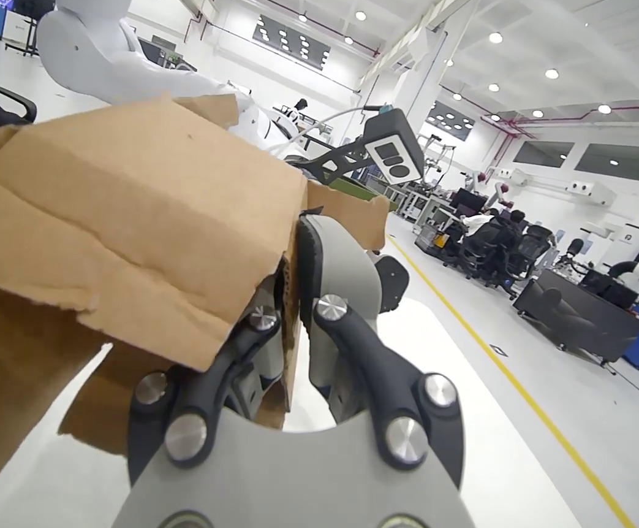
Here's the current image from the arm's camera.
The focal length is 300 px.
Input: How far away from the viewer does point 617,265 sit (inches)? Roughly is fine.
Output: Somewhere near 111 in.
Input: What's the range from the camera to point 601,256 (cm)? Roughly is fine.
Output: Around 313 cm.
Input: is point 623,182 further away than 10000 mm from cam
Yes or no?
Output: No
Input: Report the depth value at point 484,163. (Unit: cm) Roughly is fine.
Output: Around 653 cm.
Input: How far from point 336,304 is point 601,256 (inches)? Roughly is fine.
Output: My estimate is 168 in.
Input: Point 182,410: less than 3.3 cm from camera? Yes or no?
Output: No
